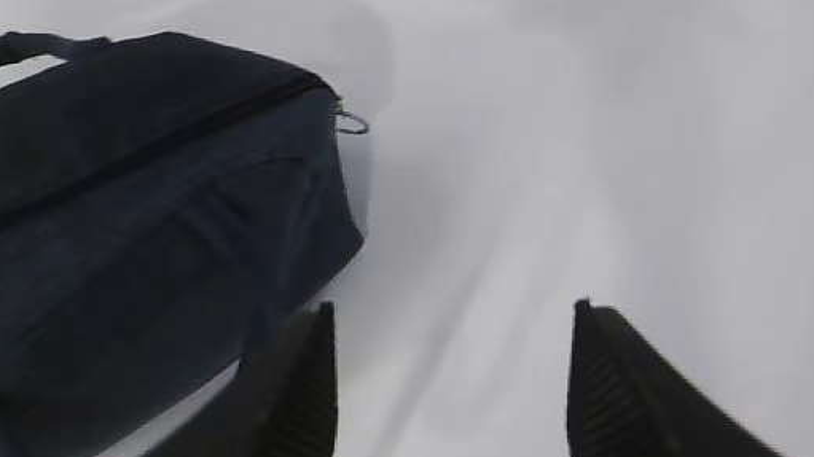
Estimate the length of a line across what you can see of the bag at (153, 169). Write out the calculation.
Physical size ≈ 18.8 cm
Edges: (153, 35), (153, 414)
Size in the image = 414 - 35 = 379 px
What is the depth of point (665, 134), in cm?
53.4
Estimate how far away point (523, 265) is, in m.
0.50
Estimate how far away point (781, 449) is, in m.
0.47
